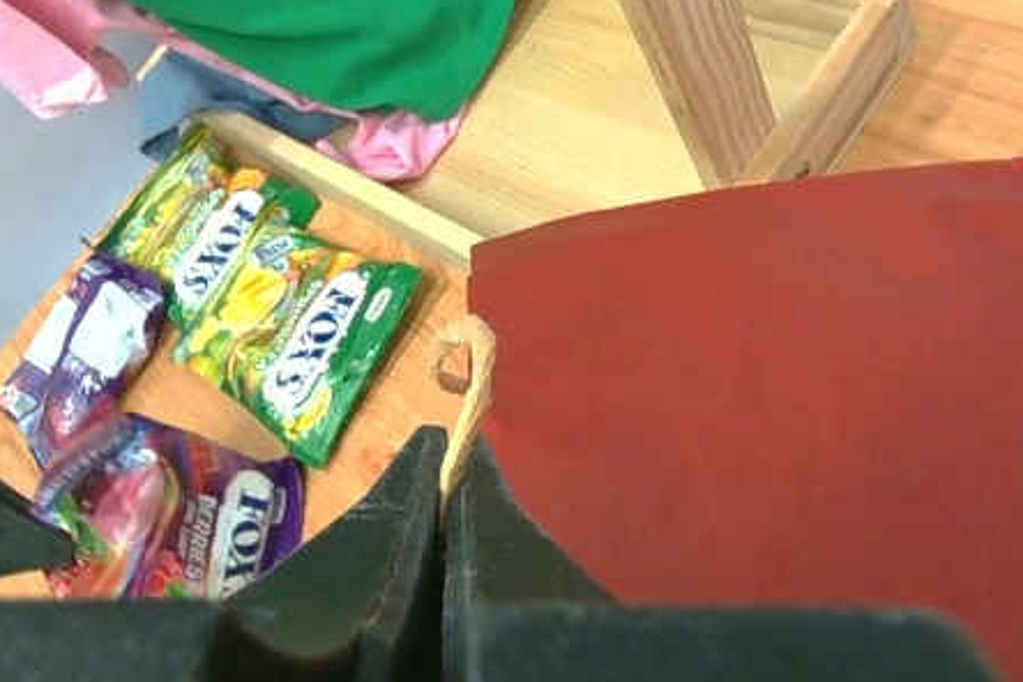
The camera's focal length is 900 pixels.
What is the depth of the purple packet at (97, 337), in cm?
68.0
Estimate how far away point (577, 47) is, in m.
0.612
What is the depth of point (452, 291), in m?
0.572
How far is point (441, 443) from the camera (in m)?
0.136
